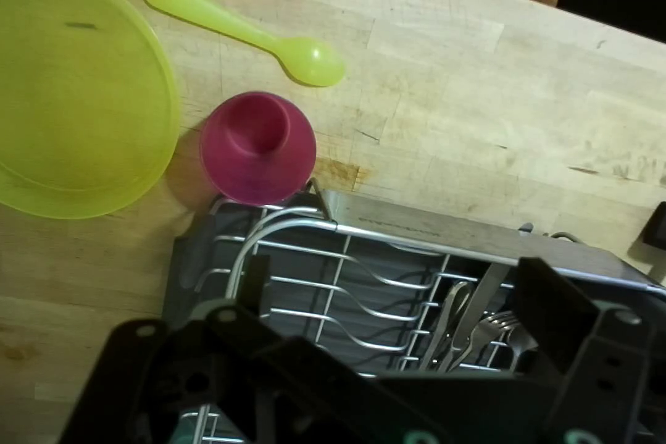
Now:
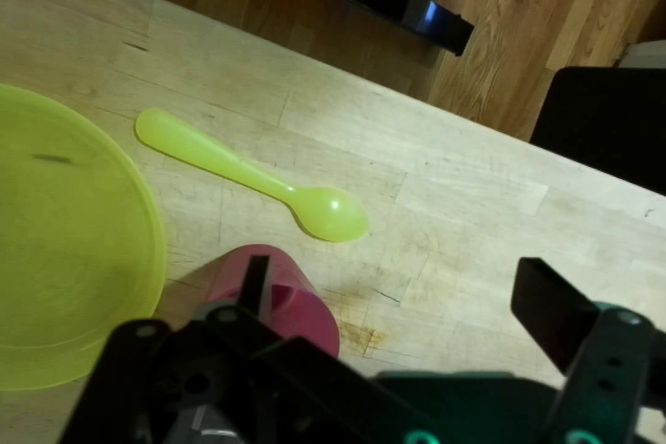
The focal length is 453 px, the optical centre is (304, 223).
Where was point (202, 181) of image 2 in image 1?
[202, 38]
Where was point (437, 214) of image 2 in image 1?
[405, 57]
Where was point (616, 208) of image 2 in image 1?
[569, 41]
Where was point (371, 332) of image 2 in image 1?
[357, 169]
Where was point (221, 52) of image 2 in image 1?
out of view
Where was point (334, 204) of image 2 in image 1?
[315, 52]
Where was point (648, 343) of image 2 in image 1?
on the gripper
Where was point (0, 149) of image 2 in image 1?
[40, 19]
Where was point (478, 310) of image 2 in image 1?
[449, 145]
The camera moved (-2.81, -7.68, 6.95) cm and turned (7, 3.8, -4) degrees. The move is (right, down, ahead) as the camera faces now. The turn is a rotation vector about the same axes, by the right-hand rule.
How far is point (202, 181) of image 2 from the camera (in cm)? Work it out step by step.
In image 1: (202, 38)
Lens distortion: small
Corrected for the turn = (202, 38) rotated by (-7, -3.8, 4) degrees = (186, 90)
Parallax in y = 90 - 181 = -91 px
Pixels from centre = 90 - 223 = -133 px
Depth = (focal length · move down - pixels from centre · move ahead) / parallax = (453 · (-7.68) - (-133) · 6.95) / (-91) = (-3479.04 - (-924.35)) / (-91) = -2554.69 / (-91) = 28.1 cm
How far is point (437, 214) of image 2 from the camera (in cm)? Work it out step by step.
In image 1: (405, 57)
Lens distortion: small
Corrected for the turn = (405, 57) rotated by (-7, -3.8, 4) degrees = (380, 125)
Parallax in y = 125 - 214 = -89 px
Pixels from centre = 125 - 223 = -98 px
Depth = (focal length · move down - pixels from centre · move ahead) / parallax = (453 · (-7.68) - (-98) · 6.95) / (-89) = (-3479.04 - (-681.1)) / (-89) = -2797.94 / (-89) = 31.4 cm
